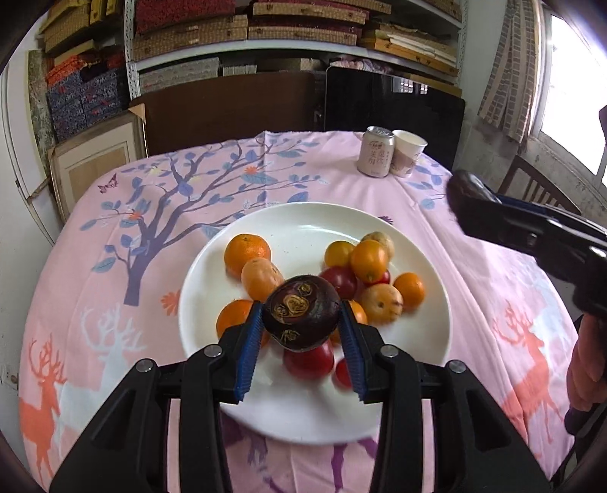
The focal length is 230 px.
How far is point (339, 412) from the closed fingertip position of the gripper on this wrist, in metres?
0.10

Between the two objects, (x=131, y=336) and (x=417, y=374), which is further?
(x=131, y=336)

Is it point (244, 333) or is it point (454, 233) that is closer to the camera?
point (244, 333)

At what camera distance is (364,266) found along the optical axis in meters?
0.20

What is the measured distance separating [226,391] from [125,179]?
531 millimetres

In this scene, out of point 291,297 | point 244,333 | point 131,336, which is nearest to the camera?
point 244,333

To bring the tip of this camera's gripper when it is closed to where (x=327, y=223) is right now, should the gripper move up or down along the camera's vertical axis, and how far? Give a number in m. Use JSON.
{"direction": "up", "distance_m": 0.067}

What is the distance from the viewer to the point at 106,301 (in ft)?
0.67

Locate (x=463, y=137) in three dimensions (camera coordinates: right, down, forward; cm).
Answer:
(113.4, -77.9, 118.4)

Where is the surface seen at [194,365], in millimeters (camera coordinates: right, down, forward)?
(-36, 39, 66)

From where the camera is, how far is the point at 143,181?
38.5 centimetres

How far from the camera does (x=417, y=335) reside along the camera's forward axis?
0.20 meters

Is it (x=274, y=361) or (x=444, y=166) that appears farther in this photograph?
(x=444, y=166)

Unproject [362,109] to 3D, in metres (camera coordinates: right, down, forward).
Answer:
(0.305, -0.692, 0.973)

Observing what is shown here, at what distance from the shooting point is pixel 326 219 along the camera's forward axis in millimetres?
287

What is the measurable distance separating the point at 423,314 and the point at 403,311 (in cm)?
2.1

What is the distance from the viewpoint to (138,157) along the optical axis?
32.68 inches

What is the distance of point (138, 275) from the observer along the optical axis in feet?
0.78

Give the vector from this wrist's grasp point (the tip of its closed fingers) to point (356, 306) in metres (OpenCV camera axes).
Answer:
(0.046, 0.011, 0.054)

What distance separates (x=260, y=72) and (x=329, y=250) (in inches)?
40.79

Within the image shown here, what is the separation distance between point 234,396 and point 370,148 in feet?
1.42

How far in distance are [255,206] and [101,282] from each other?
25.1cm

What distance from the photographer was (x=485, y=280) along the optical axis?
0.819 ft

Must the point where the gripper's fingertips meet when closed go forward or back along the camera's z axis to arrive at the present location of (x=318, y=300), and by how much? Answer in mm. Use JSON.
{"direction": "back", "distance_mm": 18}

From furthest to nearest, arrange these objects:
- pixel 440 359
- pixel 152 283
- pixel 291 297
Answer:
1. pixel 152 283
2. pixel 440 359
3. pixel 291 297

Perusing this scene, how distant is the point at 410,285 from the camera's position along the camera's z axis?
0.20 m

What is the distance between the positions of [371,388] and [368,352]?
0.02 metres
